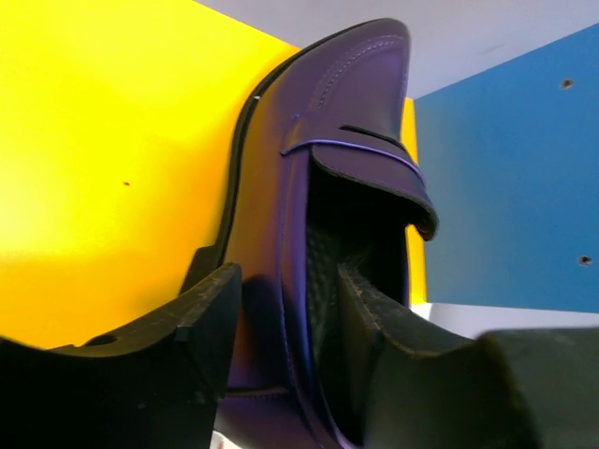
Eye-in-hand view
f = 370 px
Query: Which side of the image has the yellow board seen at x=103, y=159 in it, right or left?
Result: left
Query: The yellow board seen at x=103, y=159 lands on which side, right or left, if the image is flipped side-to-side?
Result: right
